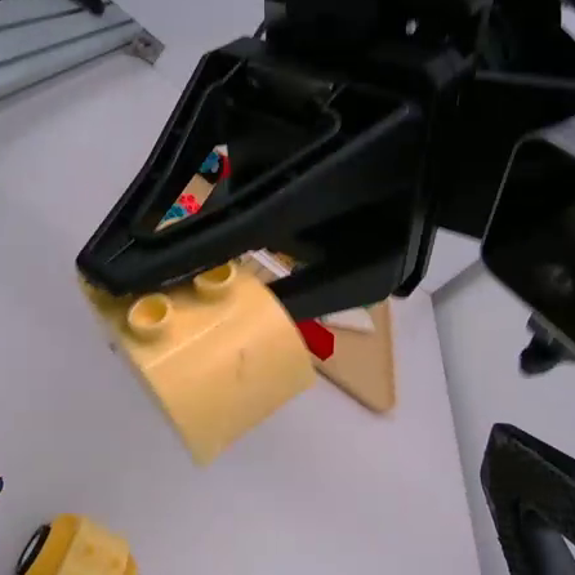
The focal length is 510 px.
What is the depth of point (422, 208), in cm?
14.0
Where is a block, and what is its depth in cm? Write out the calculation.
Position in the image: (228, 362)
Opposite edges: (140, 377), (267, 287)
Span in pixels = √((267 - 140)² + (377 - 287)²) = 156 px
Physical span ≈ 3.2 cm
Distance = focal length × physical span / span in pixels = 510 × 3.2 / 156 = 10.5 cm
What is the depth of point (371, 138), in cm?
11.2
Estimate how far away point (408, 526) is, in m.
0.486
